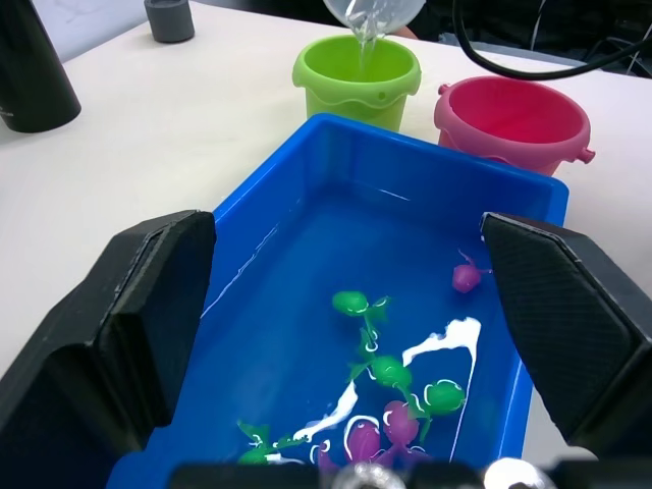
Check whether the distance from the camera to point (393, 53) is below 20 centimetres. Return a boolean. false
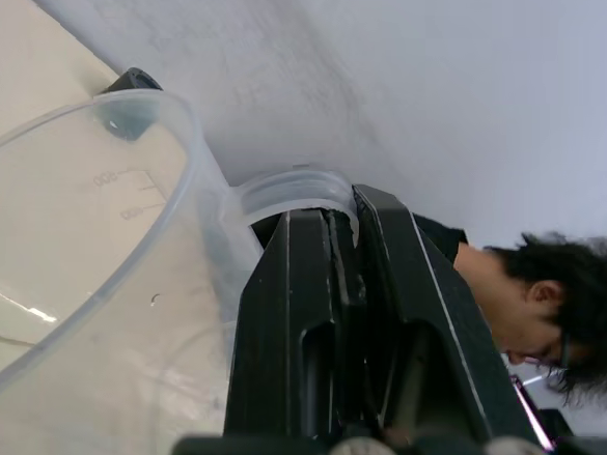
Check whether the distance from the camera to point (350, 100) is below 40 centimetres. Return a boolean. false
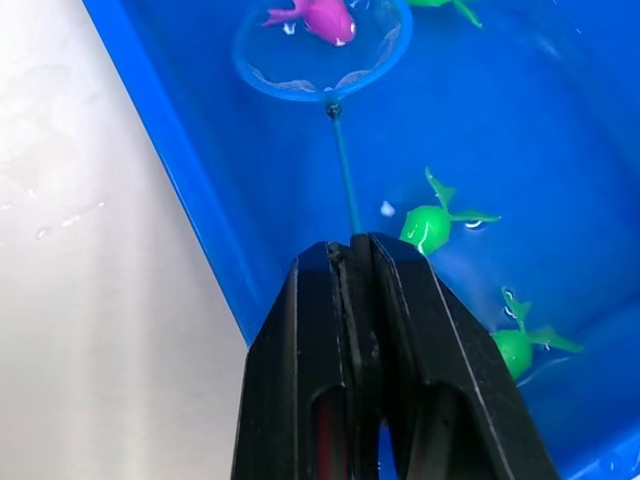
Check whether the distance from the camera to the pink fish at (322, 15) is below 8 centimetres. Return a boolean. false
